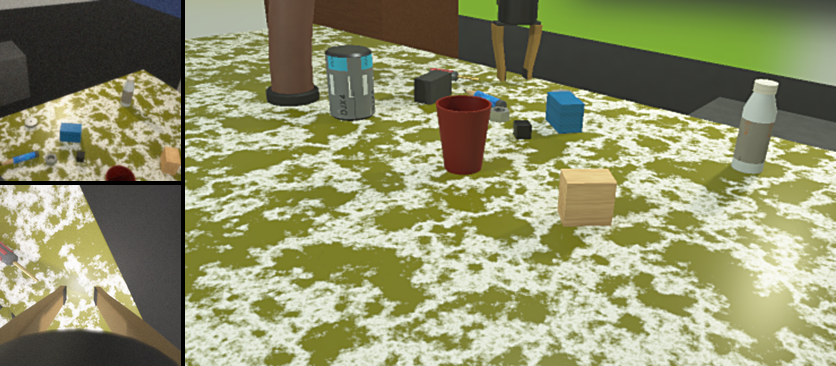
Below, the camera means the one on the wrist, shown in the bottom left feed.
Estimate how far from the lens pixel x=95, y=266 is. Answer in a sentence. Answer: Pixel x=95, y=266 has a depth from the camera of 14.8 cm.
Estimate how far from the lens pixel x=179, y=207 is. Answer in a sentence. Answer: Pixel x=179, y=207 has a depth from the camera of 100.9 cm.
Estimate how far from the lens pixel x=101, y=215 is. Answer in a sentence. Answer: Pixel x=101, y=215 has a depth from the camera of 93.5 cm.
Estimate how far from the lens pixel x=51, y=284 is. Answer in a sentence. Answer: Pixel x=51, y=284 has a depth from the camera of 14.6 cm.
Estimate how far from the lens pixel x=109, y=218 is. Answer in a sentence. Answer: Pixel x=109, y=218 has a depth from the camera of 95.0 cm.
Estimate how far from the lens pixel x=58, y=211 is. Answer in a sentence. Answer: Pixel x=58, y=211 has a depth from the camera of 12.7 cm.
